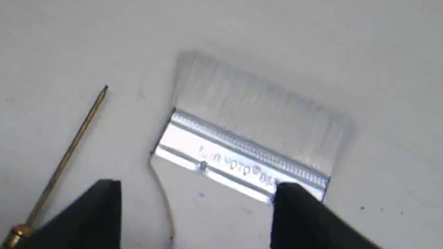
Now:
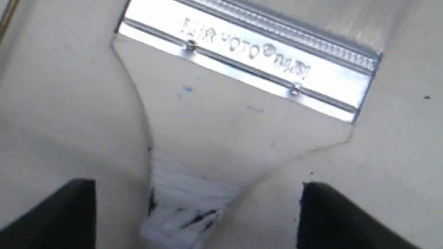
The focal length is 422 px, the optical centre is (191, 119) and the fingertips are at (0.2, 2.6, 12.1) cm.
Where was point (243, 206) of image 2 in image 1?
out of view
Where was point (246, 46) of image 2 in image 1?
[241, 166]
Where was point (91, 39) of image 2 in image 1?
[132, 157]
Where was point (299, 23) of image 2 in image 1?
[276, 153]
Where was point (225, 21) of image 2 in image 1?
[227, 149]
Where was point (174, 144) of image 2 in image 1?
[190, 234]
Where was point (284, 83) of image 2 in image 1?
[266, 193]
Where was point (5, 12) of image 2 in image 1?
[77, 135]
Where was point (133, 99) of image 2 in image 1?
[160, 200]
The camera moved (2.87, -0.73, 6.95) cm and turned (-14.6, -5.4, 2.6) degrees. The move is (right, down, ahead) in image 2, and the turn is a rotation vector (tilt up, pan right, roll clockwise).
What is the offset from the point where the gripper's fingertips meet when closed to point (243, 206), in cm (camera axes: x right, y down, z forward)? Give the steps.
Same point in image 1: out of view, so can't triangulate
Estimated depth ≈ 15.9 cm
Right of the camera = (x − centre x) × depth / focal length = (243 − 191) × 15.9 / 422 = 2.0 cm
Down from the camera = (y − centre y) × depth / focal length = (206 − 119) × 15.9 / 422 = 3.3 cm
Offset = (right, down, depth) − fingertips = (2.0, 3.3, 15.9) − (0.2, 2.6, 12.1) = (1.8, 0.7, 3.8) cm
Would the fingertips close on that exact spot? no
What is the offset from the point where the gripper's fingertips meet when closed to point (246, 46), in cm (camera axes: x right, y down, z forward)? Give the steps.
Same point in image 1: (241, 166)
Lens distortion: small
With the camera's turn undone = (241, 166) rotated by (14.6, 5.4, -2.6) degrees = (282, 54)
Shift in x = 282 − 246 = 36 px
Pixels from centre = 282 − 191 = 91 px
Depth = (focal length × move right − pixels from centre × move ahead) / shift = (422 × 2.87 − 91 × 6.95) / 36 = (1211.14 − 632.45) / 36 = 578.69 / 36 = 16.1 cm
Right of the camera = (x − centre x) × depth / focal length = (246 − 191) × 16.1 / 422 = 2.1 cm
Down from the camera = (y − centre y) × depth / focal length = (46 − 119) × 16.1 / 422 = -2.8 cm
Offset = (right, down, depth) − fingertips = (2.1, -2.8, 16.1) − (0.2, 2.6, 12.1) = (1.9, -5.4, 4.0) cm
Would the fingertips close on that exact spot? no
